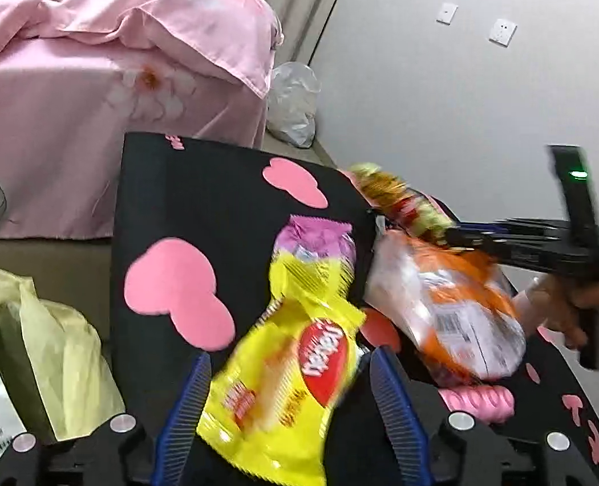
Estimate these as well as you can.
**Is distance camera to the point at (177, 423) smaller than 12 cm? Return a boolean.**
true

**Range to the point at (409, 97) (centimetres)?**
I'd estimate 124.4 cm.

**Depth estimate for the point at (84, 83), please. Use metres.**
About 0.314 m.

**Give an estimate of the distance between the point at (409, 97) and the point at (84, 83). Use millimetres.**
Roughly 1208 mm.

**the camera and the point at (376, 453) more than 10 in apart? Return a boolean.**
false

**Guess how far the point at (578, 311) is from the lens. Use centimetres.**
22.8 cm, roughly.

